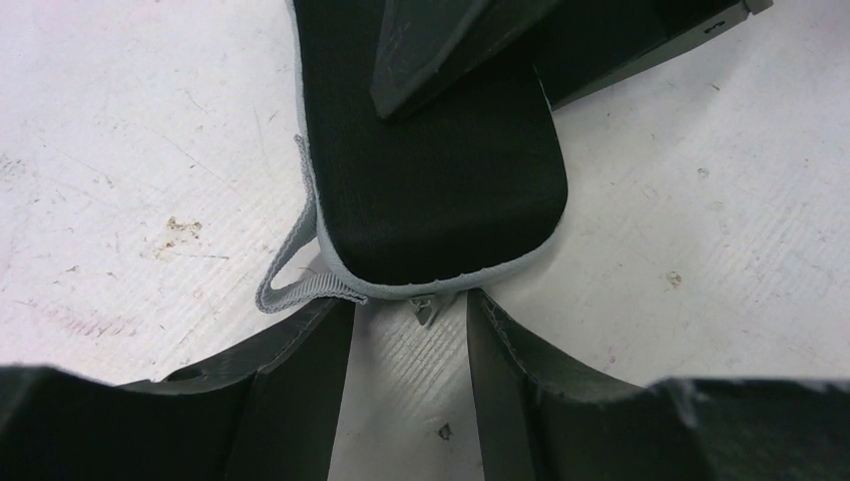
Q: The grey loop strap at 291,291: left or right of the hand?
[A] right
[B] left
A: [B] left
